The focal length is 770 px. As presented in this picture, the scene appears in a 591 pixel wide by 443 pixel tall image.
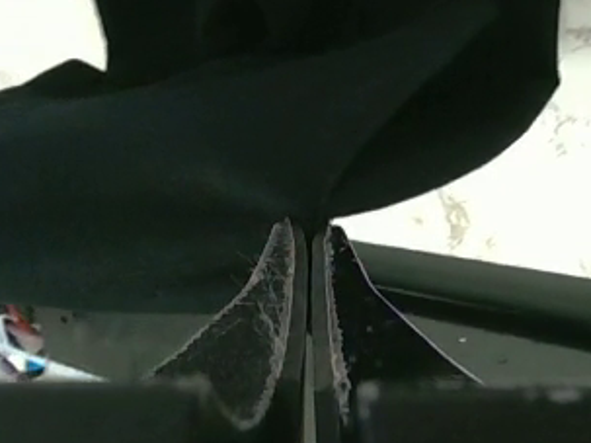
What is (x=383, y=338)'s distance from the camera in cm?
9.1

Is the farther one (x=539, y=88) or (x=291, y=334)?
(x=539, y=88)

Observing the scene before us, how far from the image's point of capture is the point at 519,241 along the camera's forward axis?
0.357m

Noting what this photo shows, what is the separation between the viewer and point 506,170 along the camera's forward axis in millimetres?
346

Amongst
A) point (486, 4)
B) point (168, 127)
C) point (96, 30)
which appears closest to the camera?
point (168, 127)

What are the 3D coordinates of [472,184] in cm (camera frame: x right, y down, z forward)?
(8.4, -1.8, 35.9)

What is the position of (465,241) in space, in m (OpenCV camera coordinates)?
(0.083, 0.009, 0.374)

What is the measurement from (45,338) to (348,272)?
55.8 centimetres

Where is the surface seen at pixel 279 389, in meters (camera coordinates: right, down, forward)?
(-0.001, 0.016, 0.075)

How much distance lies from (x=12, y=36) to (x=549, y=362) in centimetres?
39.3

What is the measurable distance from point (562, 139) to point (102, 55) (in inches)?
11.18

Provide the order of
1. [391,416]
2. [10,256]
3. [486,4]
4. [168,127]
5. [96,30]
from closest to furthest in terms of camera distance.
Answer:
[391,416] → [168,127] → [10,256] → [486,4] → [96,30]

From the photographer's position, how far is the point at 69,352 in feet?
2.021

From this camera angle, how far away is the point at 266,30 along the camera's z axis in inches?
13.78

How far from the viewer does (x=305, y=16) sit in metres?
0.341

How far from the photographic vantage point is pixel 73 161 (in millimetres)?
213

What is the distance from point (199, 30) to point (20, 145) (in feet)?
0.533

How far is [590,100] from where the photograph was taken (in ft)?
1.022

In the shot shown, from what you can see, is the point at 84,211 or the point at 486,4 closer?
the point at 84,211

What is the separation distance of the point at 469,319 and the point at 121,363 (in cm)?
28.4

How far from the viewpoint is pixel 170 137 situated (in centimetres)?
19.7

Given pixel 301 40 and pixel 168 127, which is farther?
pixel 301 40
